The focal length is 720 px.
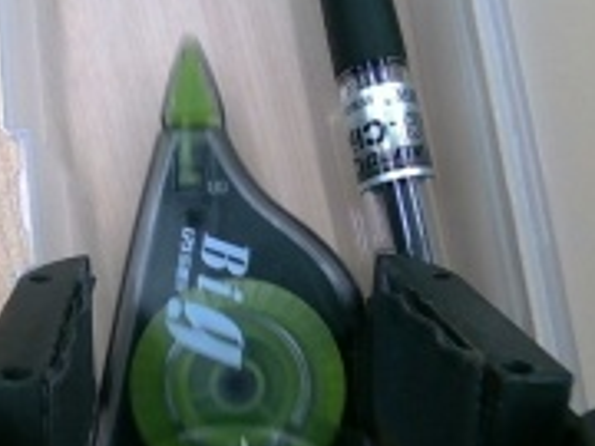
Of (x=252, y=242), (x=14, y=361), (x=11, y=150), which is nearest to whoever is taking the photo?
(x=14, y=361)

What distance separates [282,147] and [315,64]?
16 mm

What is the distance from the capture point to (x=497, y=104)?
5.22 inches

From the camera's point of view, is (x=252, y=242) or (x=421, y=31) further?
(x=421, y=31)

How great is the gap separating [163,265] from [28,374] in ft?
0.09

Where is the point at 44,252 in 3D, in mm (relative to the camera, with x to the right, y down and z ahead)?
(-44, 5, 120)

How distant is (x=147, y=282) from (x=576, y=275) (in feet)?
0.24

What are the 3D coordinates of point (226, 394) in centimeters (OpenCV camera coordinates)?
(-0.9, 2.1, 8.7)

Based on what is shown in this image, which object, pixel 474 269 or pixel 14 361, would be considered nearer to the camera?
pixel 14 361

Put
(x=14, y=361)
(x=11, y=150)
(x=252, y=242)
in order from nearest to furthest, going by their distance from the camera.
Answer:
(x=14, y=361) → (x=252, y=242) → (x=11, y=150)

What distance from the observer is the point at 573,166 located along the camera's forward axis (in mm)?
131

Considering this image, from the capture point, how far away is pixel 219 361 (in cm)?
8.8

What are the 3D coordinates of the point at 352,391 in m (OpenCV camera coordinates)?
(0.006, 0.021, 0.092)

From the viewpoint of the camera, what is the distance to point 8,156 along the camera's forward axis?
123mm

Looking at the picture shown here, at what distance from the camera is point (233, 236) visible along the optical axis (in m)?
0.09

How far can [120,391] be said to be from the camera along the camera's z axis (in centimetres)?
8.7

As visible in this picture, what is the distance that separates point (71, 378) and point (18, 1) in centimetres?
8.2

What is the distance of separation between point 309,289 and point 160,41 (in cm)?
6.1

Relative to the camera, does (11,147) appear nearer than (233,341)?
No

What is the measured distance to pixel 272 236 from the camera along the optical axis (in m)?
0.09

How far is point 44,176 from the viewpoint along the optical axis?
12.3 centimetres

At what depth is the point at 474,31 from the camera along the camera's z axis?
0.14 meters

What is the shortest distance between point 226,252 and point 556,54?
0.08 meters
